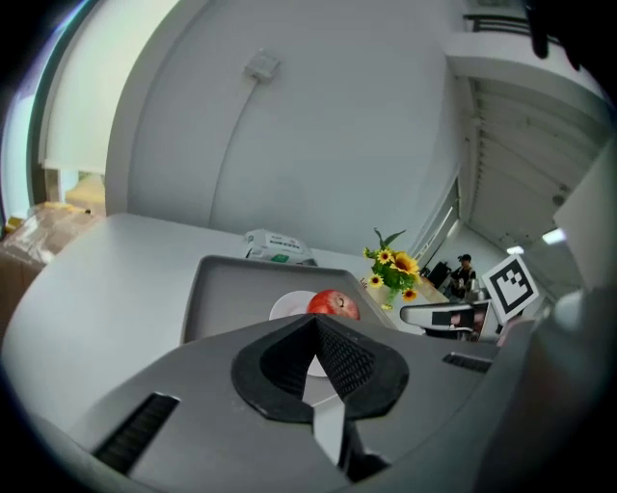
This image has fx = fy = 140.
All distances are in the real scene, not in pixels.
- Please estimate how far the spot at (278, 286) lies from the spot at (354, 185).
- About 57.3 centimeters
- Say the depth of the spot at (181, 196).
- About 34.5 centimeters
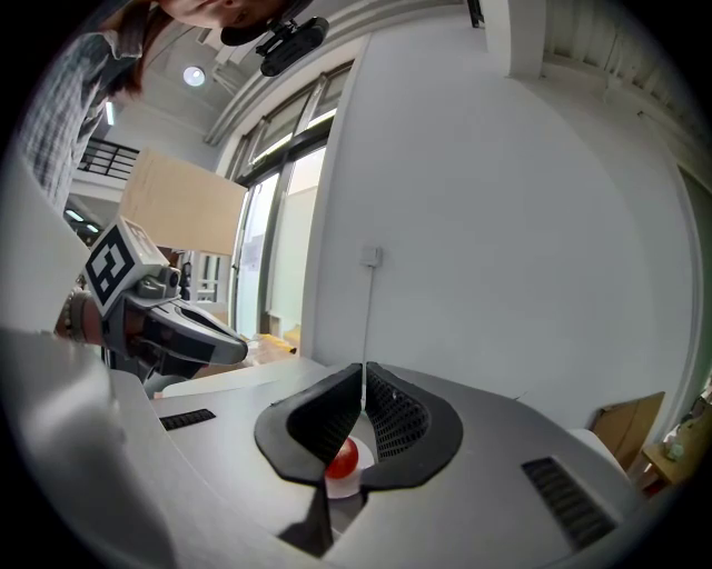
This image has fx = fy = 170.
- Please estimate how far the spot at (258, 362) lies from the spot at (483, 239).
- About 108.2 centimeters
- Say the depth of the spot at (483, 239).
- About 48.9 centimeters
